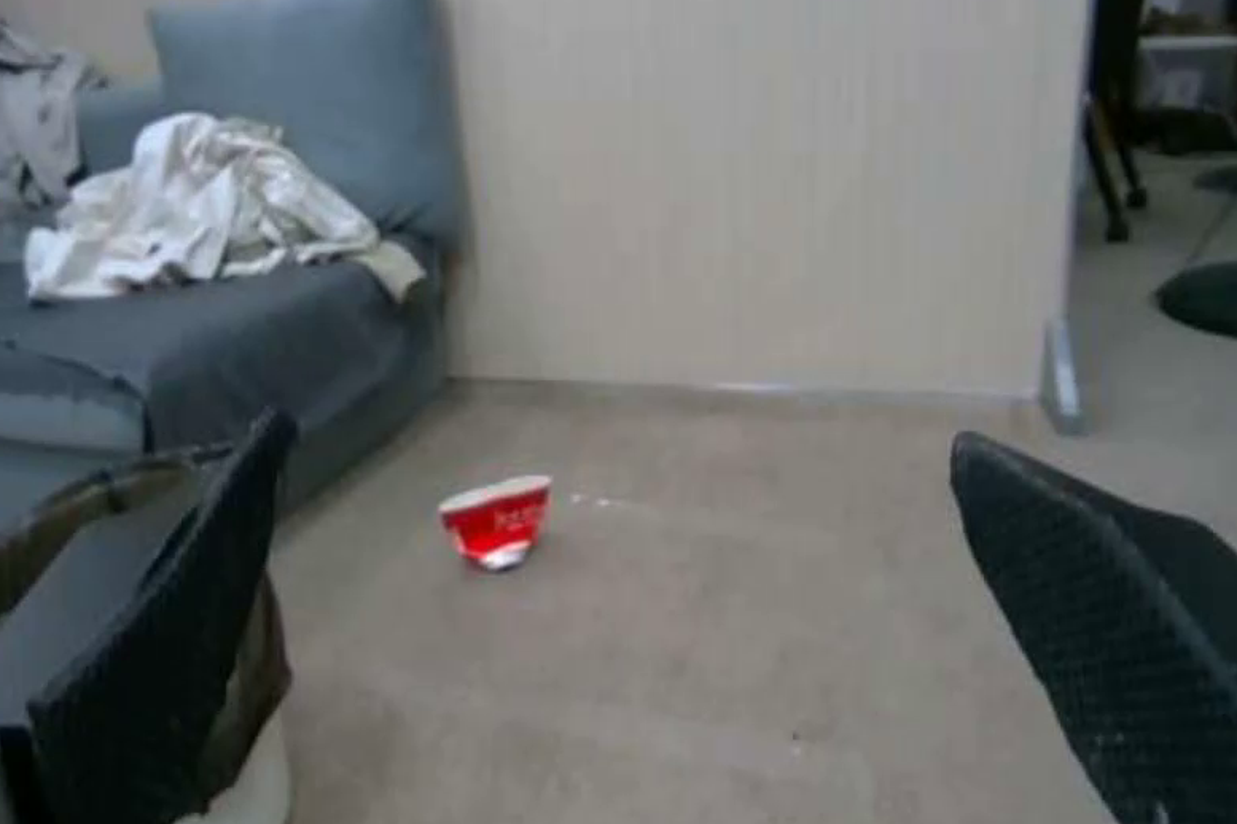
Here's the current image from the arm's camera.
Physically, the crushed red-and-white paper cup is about 133 millimeters in length.
